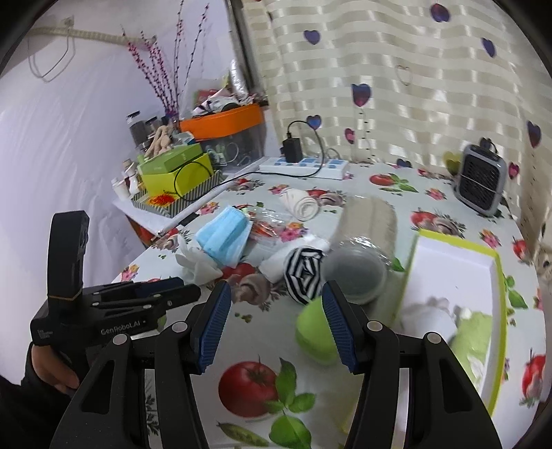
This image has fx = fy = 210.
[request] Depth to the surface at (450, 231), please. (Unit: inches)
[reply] Somewhere near 11.0 inches.
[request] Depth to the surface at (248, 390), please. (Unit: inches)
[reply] Somewhere near 6.9 inches.
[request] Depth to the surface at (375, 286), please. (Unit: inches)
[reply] Somewhere near 7.2 inches.
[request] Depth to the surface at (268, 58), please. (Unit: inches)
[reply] Somewhere near 19.3 inches.
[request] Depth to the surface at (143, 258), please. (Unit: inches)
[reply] Somewhere near 15.7 inches.
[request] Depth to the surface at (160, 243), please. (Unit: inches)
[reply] Somewhere near 17.0 inches.
